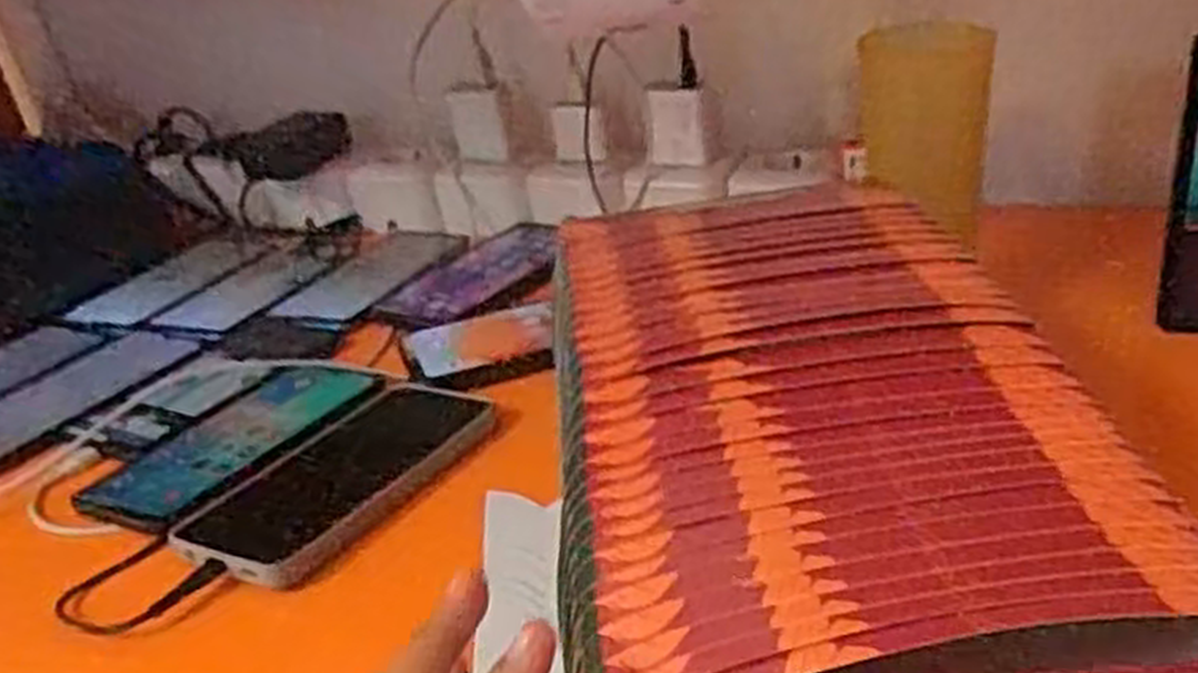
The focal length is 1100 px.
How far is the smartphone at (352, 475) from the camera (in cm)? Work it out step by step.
Edges: (224, 570), (484, 399)
Actual size across the line of sight ≈ 16.0 cm
Size in the image = √((484 − 224)² + (570 − 399)²) = 311 px
Distance = focal length × actual size ÷ size in the image = 1100 × 16.0 ÷ 311 = 56.6 cm
